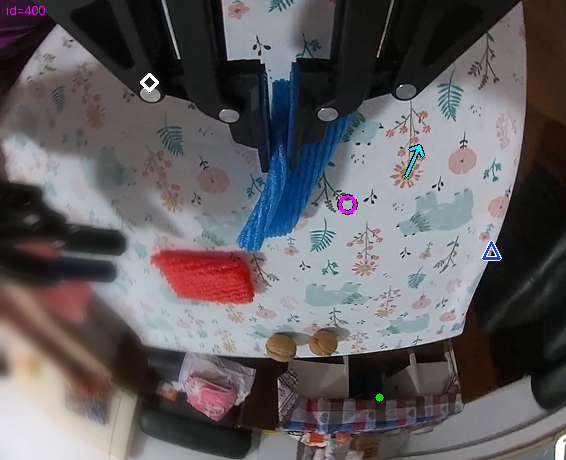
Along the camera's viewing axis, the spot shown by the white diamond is 0.058 m out.
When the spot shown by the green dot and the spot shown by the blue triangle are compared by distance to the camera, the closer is the spot shown by the blue triangle.
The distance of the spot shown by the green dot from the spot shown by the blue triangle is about 2.026 m.
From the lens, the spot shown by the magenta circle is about 0.173 m away.
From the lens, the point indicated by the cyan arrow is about 0.136 m away.
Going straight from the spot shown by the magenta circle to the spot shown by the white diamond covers 0.145 m.
